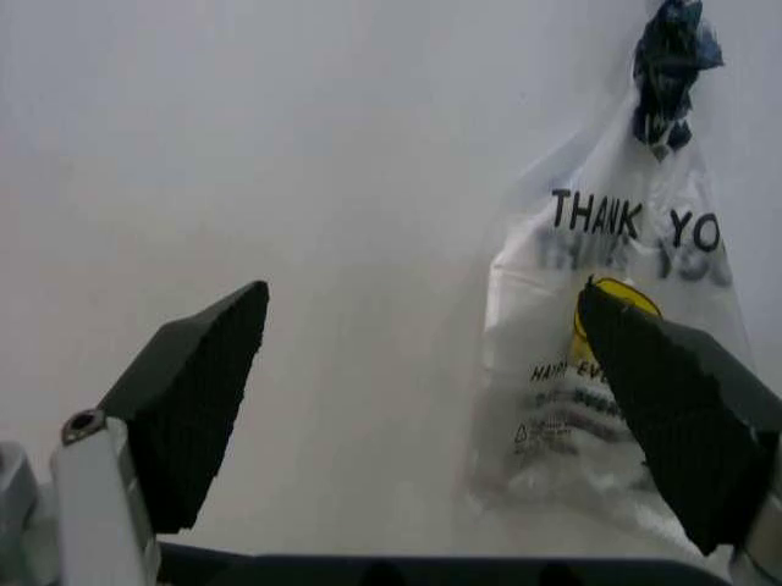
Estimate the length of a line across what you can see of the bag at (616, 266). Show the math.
Real size ≈ 24.6 cm
Edge pixels: (495, 255), (731, 277)
Size in the image = √((731 − 495)² + (277 − 255)²) = 237 px
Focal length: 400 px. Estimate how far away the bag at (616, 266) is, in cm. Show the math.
Depth = focal length × real size / size in the image = 400 × 24.6 / 237 = 41.5 cm
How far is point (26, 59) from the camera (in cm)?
41.5
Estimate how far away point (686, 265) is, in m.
0.421
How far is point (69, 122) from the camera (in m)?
0.428
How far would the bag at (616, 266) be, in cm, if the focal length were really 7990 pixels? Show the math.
Depth = focal length × real size / size in the image = 7990 × 24.6 / 237 = 829.3 cm
